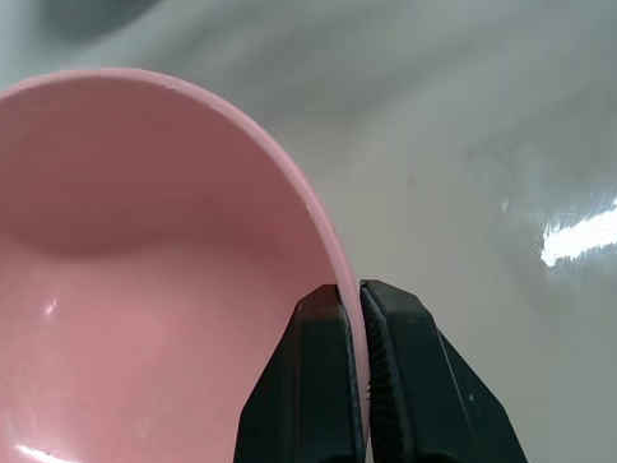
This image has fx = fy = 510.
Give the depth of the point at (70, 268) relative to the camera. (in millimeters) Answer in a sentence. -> From the lens, the point at (70, 268) is about 142 millimeters away.
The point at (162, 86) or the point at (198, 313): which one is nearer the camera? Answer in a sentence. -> Of the point at (162, 86) and the point at (198, 313), the shallower in depth is the point at (162, 86).
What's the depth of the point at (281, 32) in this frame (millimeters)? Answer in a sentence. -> Along the camera's viewing axis, the point at (281, 32) is 212 millimeters out.
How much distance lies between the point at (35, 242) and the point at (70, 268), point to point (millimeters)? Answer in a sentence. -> The distance separating the point at (35, 242) and the point at (70, 268) is roughly 12 millimeters.
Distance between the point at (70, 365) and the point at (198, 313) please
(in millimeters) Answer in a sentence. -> Between the point at (70, 365) and the point at (198, 313), the distance is 43 millimeters.
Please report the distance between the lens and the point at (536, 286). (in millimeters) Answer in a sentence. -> The range from the camera to the point at (536, 286) is 143 millimeters.
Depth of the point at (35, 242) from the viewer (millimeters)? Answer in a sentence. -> In this image, the depth of the point at (35, 242) is roughly 137 millimeters.
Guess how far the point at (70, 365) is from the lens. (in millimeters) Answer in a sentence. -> The point at (70, 365) is at a depth of 141 millimeters.
